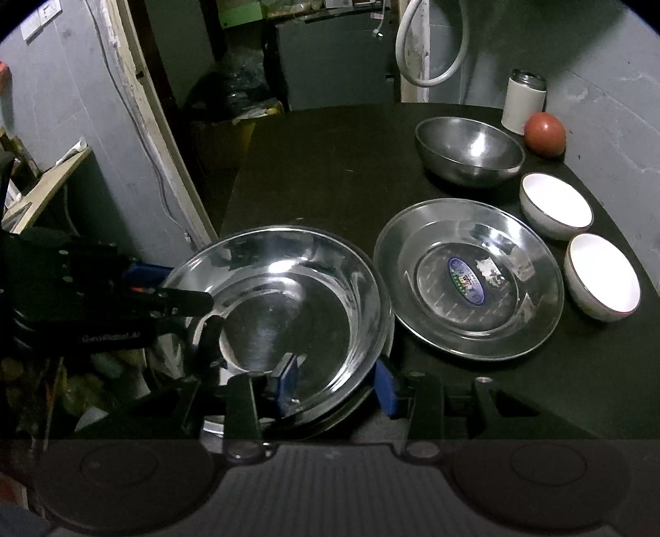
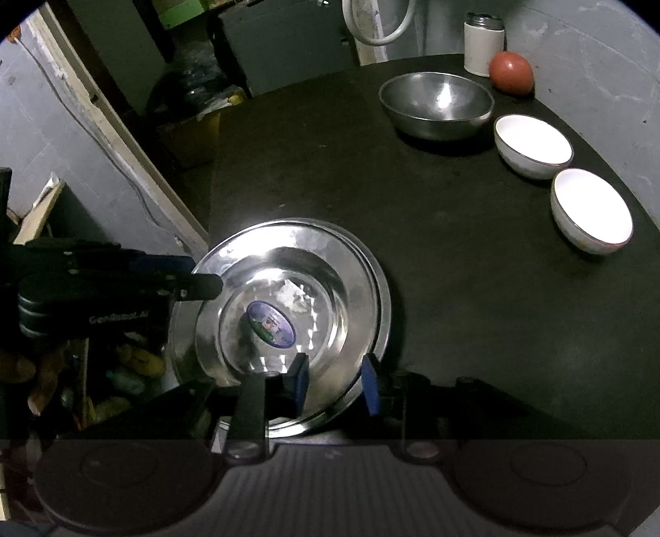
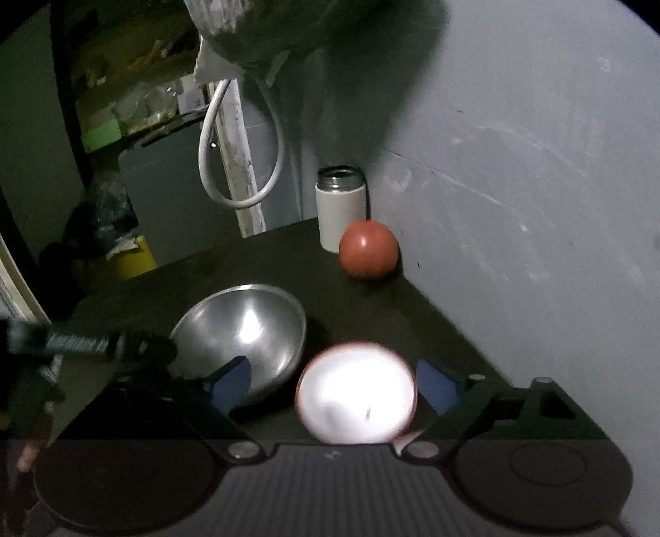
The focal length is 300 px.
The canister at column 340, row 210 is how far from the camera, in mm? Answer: 396 millimeters
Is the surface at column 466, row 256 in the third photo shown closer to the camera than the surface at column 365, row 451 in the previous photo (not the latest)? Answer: no
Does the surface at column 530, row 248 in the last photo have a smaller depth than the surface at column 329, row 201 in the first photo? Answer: yes
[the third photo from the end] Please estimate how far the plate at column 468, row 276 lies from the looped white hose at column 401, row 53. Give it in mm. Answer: 531 millimeters
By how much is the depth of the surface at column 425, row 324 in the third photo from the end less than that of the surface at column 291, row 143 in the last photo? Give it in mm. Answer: 393 millimeters
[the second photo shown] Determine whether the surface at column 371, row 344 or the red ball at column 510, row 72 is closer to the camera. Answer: the surface at column 371, row 344
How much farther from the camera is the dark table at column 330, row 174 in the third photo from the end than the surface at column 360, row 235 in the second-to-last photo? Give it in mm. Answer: 88 millimeters
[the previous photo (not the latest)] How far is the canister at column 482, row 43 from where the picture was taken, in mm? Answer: 329 millimeters
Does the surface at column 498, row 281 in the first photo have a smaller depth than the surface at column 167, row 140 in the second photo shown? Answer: yes
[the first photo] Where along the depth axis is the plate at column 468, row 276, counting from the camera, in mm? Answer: 246 millimeters
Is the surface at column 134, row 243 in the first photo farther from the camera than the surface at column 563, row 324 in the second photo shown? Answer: yes
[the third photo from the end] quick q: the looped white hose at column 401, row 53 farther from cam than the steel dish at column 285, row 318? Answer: yes
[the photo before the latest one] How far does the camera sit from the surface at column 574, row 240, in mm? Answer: 197 millimeters
